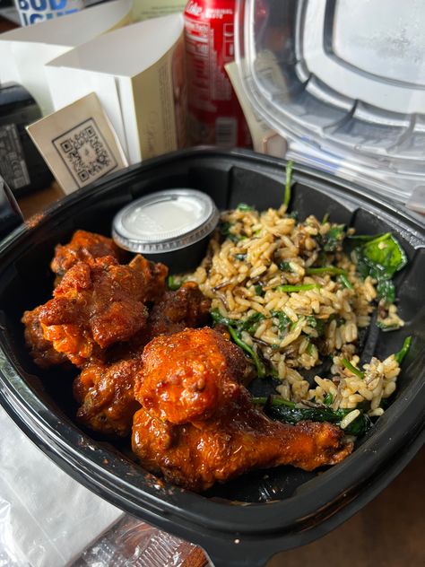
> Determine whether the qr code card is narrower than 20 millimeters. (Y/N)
N.
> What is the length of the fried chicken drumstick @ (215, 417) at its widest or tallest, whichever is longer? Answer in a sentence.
The longest side of the fried chicken drumstick @ (215, 417) is approximately 96 millimeters.
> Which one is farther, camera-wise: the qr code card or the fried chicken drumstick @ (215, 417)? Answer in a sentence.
Of the qr code card and the fried chicken drumstick @ (215, 417), the one farther from the camera is the qr code card.
